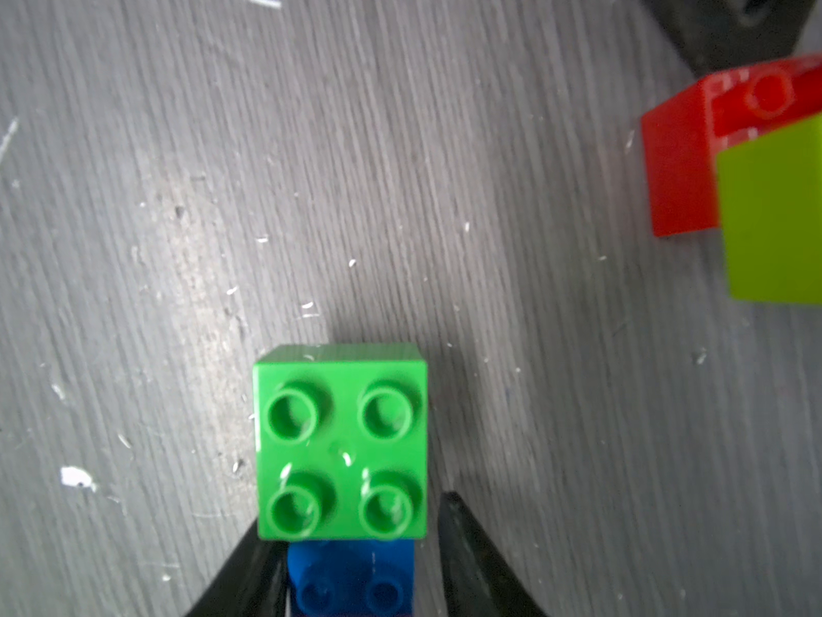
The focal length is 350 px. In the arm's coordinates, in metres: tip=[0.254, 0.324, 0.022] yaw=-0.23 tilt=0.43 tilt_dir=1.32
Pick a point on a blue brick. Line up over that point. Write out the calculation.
Blue brick: at (352, 577)
Where the gripper would land: (379, 508)
Offset right in the picture ≈ -0.006 m
Offset up in the picture ≈ -0.004 m
Picture right, in the arm's axes = (cos(yaw), sin(yaw)) = (cos(-0.23), sin(-0.23)) = (0.974, -0.228)
Picture up, in the arm's axes = (-sin(yaw), cos(yaw)) = (0.228, 0.974)
Move = offset right × picture right + offset up × picture up = -0.006 × (0.974, -0.228) + (-0.004) × (0.228, 0.974) = (-0.007, -0.003) m
New position = tip + move = (0.254, 0.324) + (-0.007, -0.003) = (0.247, 0.321) m
Distance to move = √((-0.007)² + (-0.003)²) = 0.008 m
Already lined up (within 0.02 m)? 0.008 < 0.02, so yes
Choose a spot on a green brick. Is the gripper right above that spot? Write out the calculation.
Green brick: at (341, 438)
Where the gripper would land: (379, 508)
Offset right in the picture ≈ -0.008 m
Offset up in the picture ≈ 0.029 m
Picture right, in the arm's axes = (cos(yaw), sin(yaw)) = (cos(-0.23), sin(-0.23)) = (0.974, -0.228)
Picture up, in the arm's axes = (-sin(yaw), cos(yaw)) = (0.228, 0.974)
Move = offset right × picture right + offset up × picture up = -0.008 × (0.974, -0.228) + 0.029 × (0.228, 0.974) = (-0.001, 0.030) m
New position = tip + move = (0.254, 0.324) + (-0.001, 0.030) = (0.253, 0.354) m
Distance to move = √((-0.001)² + 0.030²) = 0.030 m
Lined up (within 0.02 m)? 0.030 ≥ 0.02, so no
